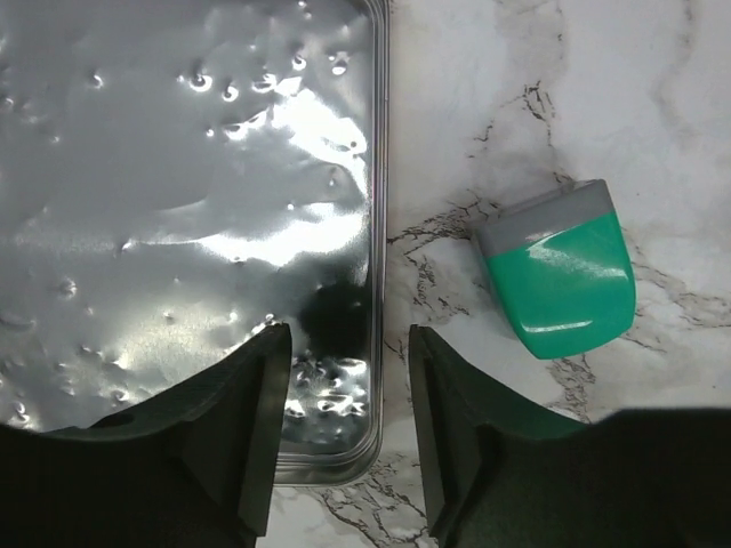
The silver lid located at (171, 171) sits 0.163 metres from the camera.
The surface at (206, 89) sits 0.157 metres from the camera.
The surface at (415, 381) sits 0.134 metres from the camera.
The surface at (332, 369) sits 0.171 metres from the camera.
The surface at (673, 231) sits 0.157 metres from the camera.
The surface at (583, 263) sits 0.138 metres from the camera.
